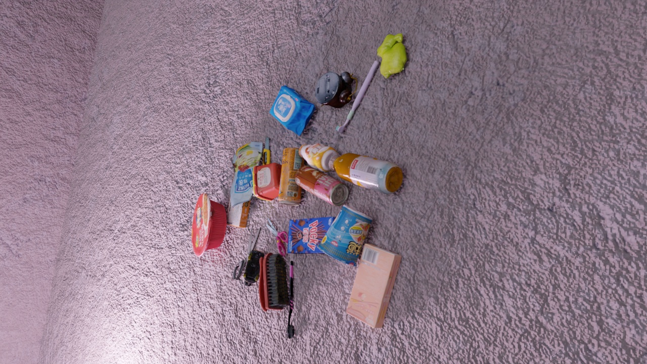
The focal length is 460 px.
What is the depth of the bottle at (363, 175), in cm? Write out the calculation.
Opposite edges: (332, 163), (402, 180)
Real span parallel to the image plane ≈ 15.9 cm
Apparent span = √((402 − 332)² + (180 − 163)²) = 72 px
Depth = focal length × real span / apparent span = 460 × 15.9 / 72 = 101.6 cm
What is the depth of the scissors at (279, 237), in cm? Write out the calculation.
Opposite edges: (268, 218), (285, 256)
Real span parallel to the image plane ≈ 11.1 cm
Apparent span = √((285 − 268)² + (256 − 218)²) = 42 px
Depth = focal length × real span / apparent span = 460 × 11.1 / 42 = 121.6 cm
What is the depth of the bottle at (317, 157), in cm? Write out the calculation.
Opposite edges: (299, 147), (333, 162)
Real span parallel to the image plane ≈ 9.0 cm
Apparent span = √((333 − 299)² + (162 − 147)²) = 37 px
Depth = focal length × real span / apparent span = 460 × 9.0 / 37 = 111.9 cm
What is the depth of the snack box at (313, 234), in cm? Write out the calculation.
Opposite edges: (289, 221), (333, 221)
Real span parallel to the image plane ≈ 10.7 cm
Apparent span = 333 − 289 = 44 px
Depth = focal length × real span / apparent span = 460 × 10.7 / 44 = 111.9 cm
